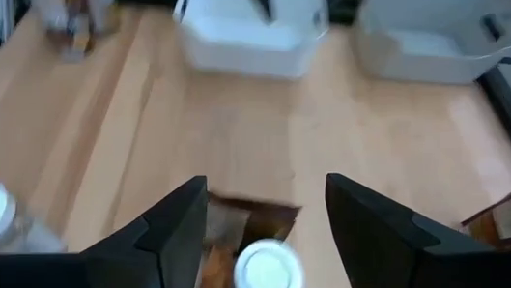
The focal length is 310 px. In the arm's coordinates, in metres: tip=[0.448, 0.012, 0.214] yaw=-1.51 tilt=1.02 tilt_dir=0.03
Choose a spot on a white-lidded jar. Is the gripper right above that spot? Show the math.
White-lidded jar: at (268, 273)
Going straight down, the gripper lands at: (241, 273)
Gap right in the image: about 0.016 m
Gap up in the image: about 0.000 m
Image right, in the arm's axes = (cos(yaw), sin(yaw)) = (cos(-1.51), sin(-1.51)) = (0.061, -0.998)
Image up, in the arm's axes = (-sin(yaw), cos(yaw)) = (0.998, 0.061)
Move = gap right * image right + gap up * image up = 0.016 * (0.061, -0.998) + 0.000 * (0.998, 0.061) = (0.001, -0.016) m
Goal = tip + move = (0.448, 0.012) + (0.001, -0.016) = (0.449, -0.004) m
Distance to move = sqrt(0.001^2 + (-0.016)^2) = 0.016 m
Lined up (within 0.02 m)? 0.016 < 0.02, so yes
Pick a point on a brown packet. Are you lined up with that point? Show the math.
Brown packet: at (504, 225)
Going straight down, the gripper lands at: (241, 273)
Gap right in the image: about 0.252 m
Gap up in the image: about 0.061 m
Image right, in the arm's axes = (cos(yaw), sin(yaw)) = (cos(-1.51), sin(-1.51)) = (0.061, -0.998)
Image up, in the arm's axes = (-sin(yaw), cos(yaw)) = (0.998, 0.061)
Move = gap right * image right + gap up * image up = 0.252 * (0.061, -0.998) + 0.061 * (0.998, 0.061) = (0.076, -0.248) m
Goal = tip + move = (0.448, 0.012) + (0.076, -0.248) = (0.524, -0.236) m
Distance to move = sqrt(0.076^2 + (-0.248)^2) = 0.259 m
Lined up (within 0.02 m)? 0.259 >= 0.02, so no
